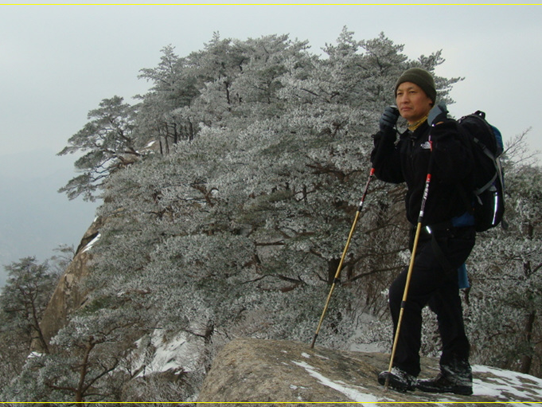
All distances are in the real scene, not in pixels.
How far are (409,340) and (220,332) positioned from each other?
12.0 meters

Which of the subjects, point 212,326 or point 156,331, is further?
point 156,331

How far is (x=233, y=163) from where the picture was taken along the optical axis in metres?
11.6

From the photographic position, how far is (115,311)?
1286cm

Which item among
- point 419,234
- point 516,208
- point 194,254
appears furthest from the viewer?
point 194,254

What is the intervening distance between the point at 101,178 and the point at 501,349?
81.8ft

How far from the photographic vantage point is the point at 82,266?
2472cm

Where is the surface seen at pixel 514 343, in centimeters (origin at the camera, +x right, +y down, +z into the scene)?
(461, 266, 875)

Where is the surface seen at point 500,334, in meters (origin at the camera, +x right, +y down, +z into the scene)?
(4.26, 2.45, 8.58)

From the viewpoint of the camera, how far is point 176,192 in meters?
12.3

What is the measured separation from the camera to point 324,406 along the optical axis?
8.58 feet

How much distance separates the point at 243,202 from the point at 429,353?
20.0ft

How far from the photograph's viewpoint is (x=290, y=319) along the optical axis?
9.54 m

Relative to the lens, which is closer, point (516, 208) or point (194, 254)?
point (516, 208)

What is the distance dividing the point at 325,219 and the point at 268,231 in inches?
55.3

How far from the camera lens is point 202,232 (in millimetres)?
12270

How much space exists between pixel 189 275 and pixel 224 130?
5045 millimetres

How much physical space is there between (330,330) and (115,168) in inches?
761

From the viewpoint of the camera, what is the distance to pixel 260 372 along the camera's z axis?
308 centimetres

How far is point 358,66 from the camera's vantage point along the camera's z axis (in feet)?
37.6

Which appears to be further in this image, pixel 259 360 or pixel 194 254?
pixel 194 254

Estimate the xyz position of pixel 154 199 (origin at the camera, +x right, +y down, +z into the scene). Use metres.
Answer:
(-3.88, -0.13, 14.39)

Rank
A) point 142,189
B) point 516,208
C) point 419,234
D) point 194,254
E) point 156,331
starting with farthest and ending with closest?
1. point 156,331
2. point 142,189
3. point 194,254
4. point 516,208
5. point 419,234
